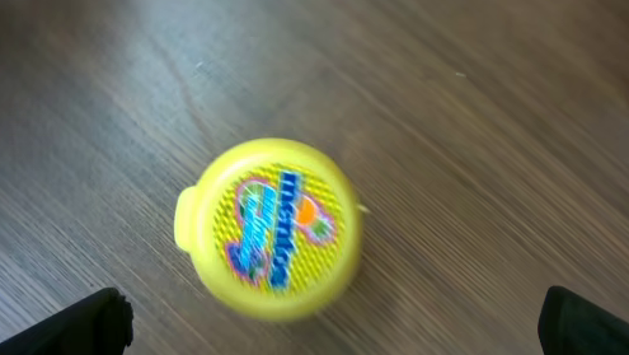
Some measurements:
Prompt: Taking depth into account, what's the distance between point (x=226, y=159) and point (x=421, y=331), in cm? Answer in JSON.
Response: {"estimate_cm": 14}

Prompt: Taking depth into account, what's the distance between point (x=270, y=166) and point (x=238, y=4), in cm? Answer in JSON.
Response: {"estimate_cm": 15}

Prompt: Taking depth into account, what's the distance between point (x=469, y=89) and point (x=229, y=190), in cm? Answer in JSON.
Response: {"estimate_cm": 17}

